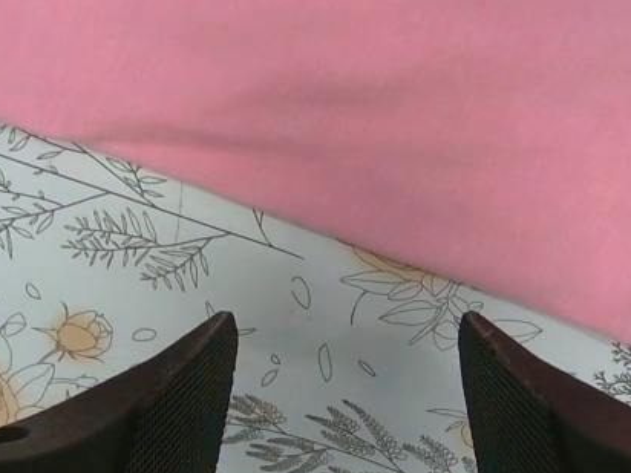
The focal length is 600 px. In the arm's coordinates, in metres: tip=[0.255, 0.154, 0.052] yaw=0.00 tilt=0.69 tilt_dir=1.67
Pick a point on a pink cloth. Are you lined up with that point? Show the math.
Pink cloth: at (553, 89)
Going straight down, the gripper lands at: (358, 286)
Offset right in the image ~ 0.056 m
Offset up in the image ~ 0.059 m
Image right, in the arm's axes = (cos(yaw), sin(yaw)) = (cos(0.00), sin(0.00)) = (1.000, 0.000)
Image up, in the arm's axes = (-sin(yaw), cos(yaw)) = (0.000, 1.000)
Move = offset right * image right + offset up * image up = 0.056 * (1.000, 0.000) + 0.059 * (0.000, 1.000) = (0.056, 0.059) m
Goal = tip + move = (0.255, 0.154) + (0.056, 0.059) = (0.311, 0.213) m
Length of the move = sqrt(0.056**2 + 0.059**2) = 0.081 m
Lined up (within 0.02 m)? 0.081 >= 0.02, so no
